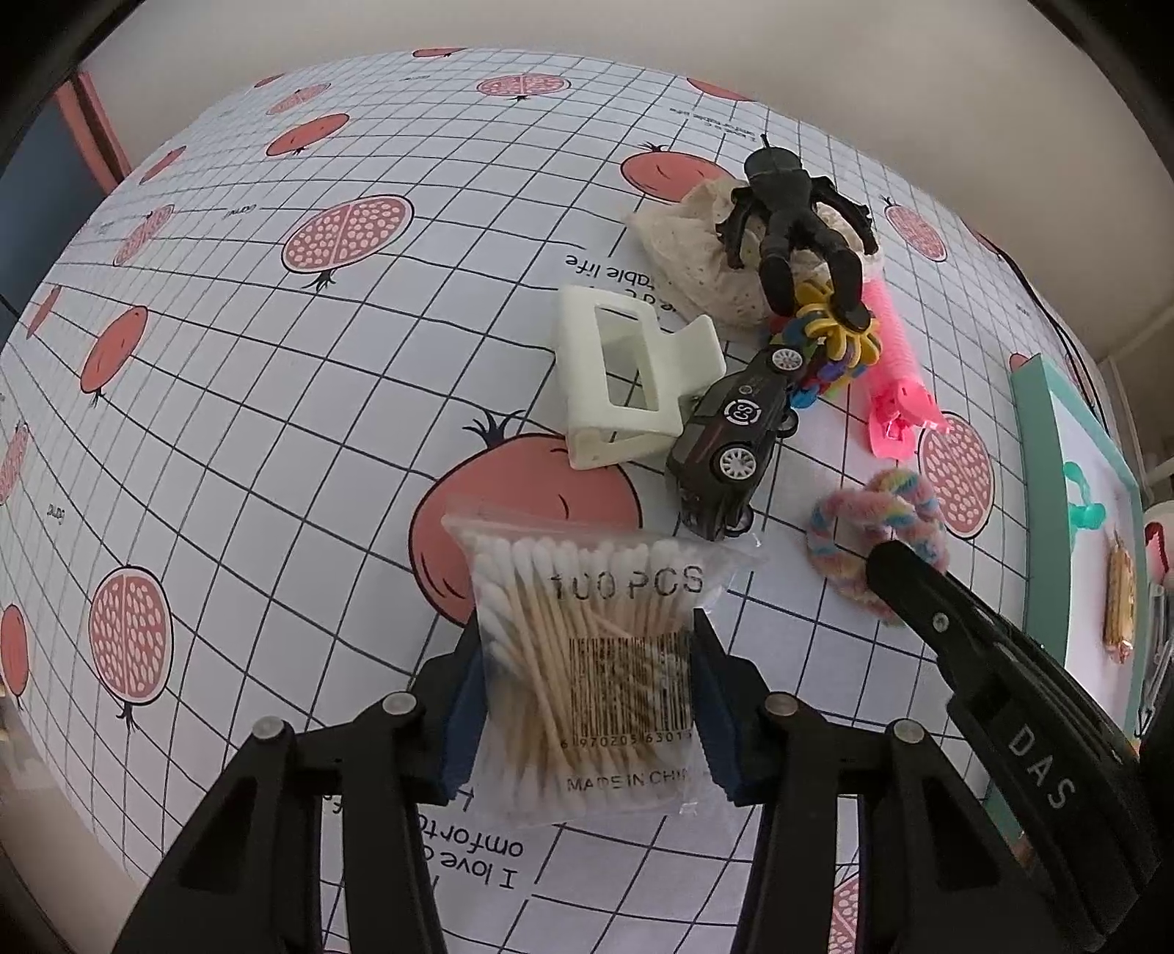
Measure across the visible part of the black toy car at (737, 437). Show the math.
Actual size ≈ 2.5 cm
Endpoints: (691, 415), (772, 454)
Size in the image = √((772 − 691)² + (454 − 415)²) = 90 px
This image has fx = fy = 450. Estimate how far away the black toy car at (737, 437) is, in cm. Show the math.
Distance = focal length × actual size / size in the image = 450 × 2.5 / 90 = 12.5 cm
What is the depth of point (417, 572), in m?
0.127
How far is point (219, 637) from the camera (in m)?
0.113
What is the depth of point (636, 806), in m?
0.087
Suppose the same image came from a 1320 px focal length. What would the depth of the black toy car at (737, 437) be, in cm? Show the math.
Distance = focal length × actual size / size in the image = 1320 × 2.5 / 90 = 36.7 cm
